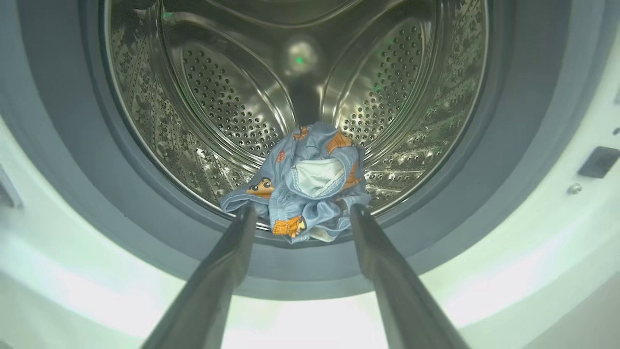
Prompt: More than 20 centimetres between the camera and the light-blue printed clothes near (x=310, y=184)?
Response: Yep

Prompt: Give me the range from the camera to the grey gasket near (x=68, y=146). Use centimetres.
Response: 13.2 centimetres

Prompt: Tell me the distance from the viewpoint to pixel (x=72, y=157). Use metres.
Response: 0.135 metres

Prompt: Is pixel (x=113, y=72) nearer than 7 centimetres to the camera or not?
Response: Nope

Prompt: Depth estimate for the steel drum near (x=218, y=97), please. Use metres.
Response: 0.456 metres

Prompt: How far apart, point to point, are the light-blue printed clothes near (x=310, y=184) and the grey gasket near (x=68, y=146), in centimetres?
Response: 19.0 centimetres

